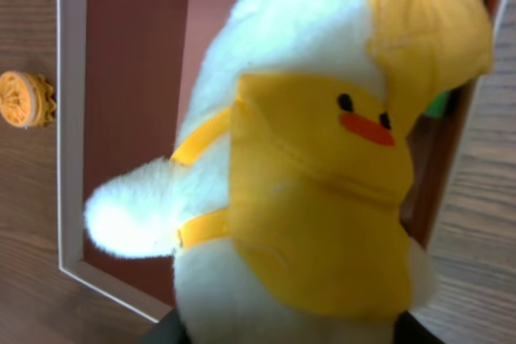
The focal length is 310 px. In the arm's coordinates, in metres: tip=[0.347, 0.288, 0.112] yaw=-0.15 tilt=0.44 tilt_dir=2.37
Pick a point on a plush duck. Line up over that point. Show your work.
Plush duck: at (268, 202)
Spot straight below the gripper: (351, 194)
Gap right in the picture ~ 0.006 m (measured in the arm's xy plane; from this camera angle, the point appears left of the landing spot)
Gap up in the picture ~ 0.033 m (measured in the arm's xy plane; from this camera angle, the point appears below the landing spot)
Picture right, in the arm's axes = (cos(yaw), sin(yaw)) = (cos(-0.15), sin(-0.15)) = (0.989, -0.149)
Picture up, in the arm's axes = (-sin(yaw), cos(yaw)) = (0.149, 0.989)
Move = gap right * picture right + gap up * picture up = 0.006 * (0.989, -0.149) + 0.033 * (0.149, 0.989) = (0.011, 0.032) m
New position = tip + move = (0.347, 0.288) + (0.011, 0.032) = (0.358, 0.320) m
Distance to move = sqrt(0.011**2 + 0.032**2) = 0.034 m
Lined up to begin with (within 0.02 m)? 0.034 >= 0.02, so no
